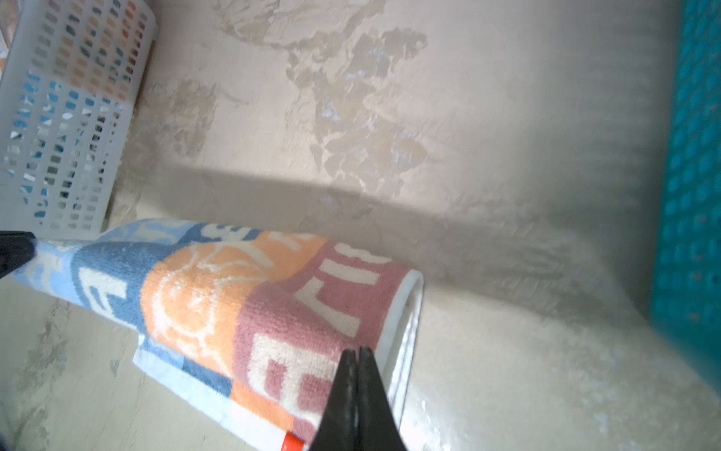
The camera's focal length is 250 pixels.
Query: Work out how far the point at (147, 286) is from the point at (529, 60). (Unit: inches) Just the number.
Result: 10
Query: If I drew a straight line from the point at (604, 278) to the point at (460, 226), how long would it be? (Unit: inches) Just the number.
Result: 3
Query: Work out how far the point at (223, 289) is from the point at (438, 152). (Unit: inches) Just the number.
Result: 6
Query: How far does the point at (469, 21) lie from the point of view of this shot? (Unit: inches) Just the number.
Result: 7
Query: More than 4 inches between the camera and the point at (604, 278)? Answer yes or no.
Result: Yes.
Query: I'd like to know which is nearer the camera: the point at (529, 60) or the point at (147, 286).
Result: point at (147, 286)
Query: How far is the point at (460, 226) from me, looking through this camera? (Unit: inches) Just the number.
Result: 7
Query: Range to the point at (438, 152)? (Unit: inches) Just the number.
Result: 7
